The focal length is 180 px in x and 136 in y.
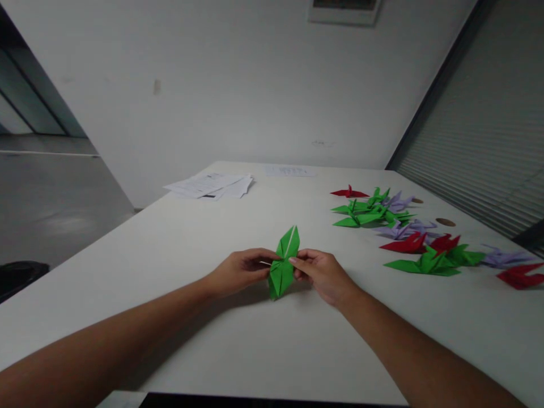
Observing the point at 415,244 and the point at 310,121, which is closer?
the point at 415,244

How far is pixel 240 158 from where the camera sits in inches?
50.23

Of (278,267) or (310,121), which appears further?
(310,121)

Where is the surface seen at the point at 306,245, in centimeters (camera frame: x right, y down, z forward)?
(9.5, 15.1, 49.1)

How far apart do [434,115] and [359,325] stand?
4.157 ft

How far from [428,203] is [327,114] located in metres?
0.901

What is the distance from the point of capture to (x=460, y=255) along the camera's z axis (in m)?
0.410

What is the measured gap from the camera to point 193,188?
0.749 m

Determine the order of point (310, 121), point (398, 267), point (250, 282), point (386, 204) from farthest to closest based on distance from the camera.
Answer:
point (310, 121), point (386, 204), point (398, 267), point (250, 282)

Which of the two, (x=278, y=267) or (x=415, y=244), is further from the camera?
(x=415, y=244)

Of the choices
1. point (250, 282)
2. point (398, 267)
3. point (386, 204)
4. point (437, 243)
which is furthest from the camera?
point (386, 204)

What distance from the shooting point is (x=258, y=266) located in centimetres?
36.2

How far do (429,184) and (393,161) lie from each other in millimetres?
354

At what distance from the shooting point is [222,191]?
74.3 cm

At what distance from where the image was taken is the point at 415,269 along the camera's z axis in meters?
0.403

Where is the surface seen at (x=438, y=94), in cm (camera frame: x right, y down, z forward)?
(84.4, -73.5, 86.9)

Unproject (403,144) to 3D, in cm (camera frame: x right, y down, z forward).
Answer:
(79.6, -47.9, 104.7)

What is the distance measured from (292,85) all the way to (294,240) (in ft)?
4.220

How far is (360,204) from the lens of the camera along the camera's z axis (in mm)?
630

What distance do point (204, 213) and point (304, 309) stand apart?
0.448 m

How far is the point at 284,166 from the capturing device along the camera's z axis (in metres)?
1.055

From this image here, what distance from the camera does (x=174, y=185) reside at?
30.56 inches

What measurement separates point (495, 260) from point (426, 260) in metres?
0.185
